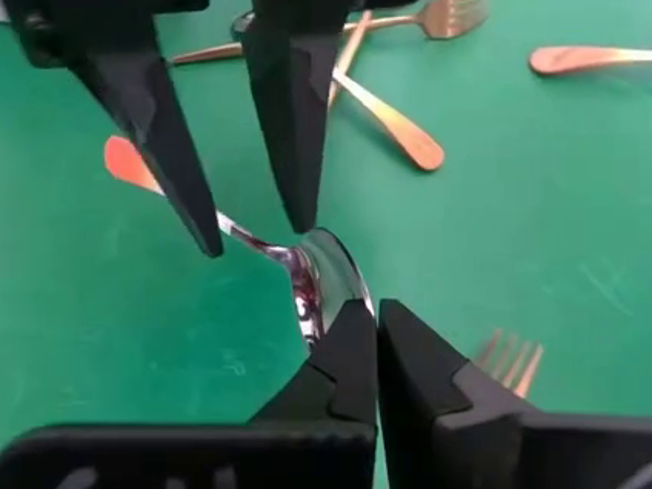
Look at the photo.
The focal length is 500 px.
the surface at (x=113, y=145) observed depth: 255 mm
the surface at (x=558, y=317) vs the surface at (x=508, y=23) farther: the surface at (x=508, y=23)
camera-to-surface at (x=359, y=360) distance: 76 mm
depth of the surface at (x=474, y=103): 288 mm
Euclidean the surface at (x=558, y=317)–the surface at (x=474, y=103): 136 mm
